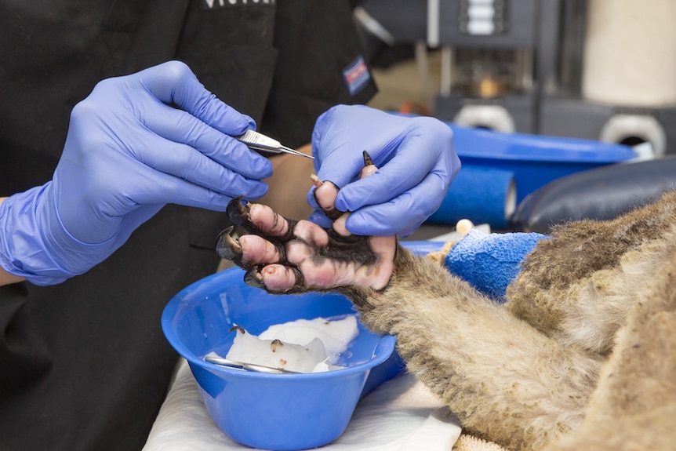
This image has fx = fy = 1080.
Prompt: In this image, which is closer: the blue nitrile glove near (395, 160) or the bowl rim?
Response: The bowl rim.

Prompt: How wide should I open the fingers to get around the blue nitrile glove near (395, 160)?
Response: 0.096 metres.

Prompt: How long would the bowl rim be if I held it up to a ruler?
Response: 0.142 metres.

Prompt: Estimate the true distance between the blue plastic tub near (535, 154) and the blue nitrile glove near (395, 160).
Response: 0.418 metres.

